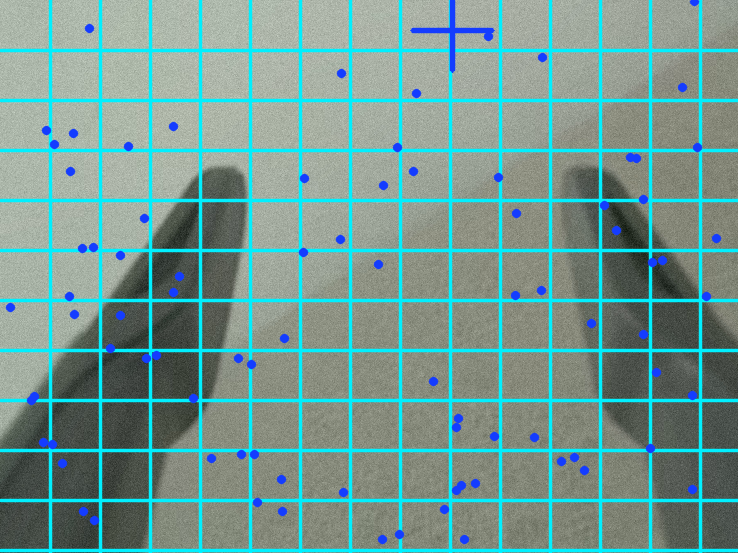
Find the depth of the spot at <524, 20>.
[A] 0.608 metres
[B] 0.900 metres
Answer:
[A]
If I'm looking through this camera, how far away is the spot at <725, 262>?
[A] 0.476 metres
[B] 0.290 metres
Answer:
[B]
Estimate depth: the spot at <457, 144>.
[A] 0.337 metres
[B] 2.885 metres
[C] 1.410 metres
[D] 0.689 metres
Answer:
[D]
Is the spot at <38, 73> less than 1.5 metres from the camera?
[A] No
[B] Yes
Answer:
[B]
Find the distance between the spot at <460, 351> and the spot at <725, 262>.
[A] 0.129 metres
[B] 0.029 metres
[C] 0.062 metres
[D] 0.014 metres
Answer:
[A]
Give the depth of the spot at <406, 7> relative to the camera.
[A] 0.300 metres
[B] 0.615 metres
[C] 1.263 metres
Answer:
[B]
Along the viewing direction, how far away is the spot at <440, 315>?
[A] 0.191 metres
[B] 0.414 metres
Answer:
[B]
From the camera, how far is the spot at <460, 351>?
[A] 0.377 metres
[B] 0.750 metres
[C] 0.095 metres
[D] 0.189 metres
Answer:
[A]
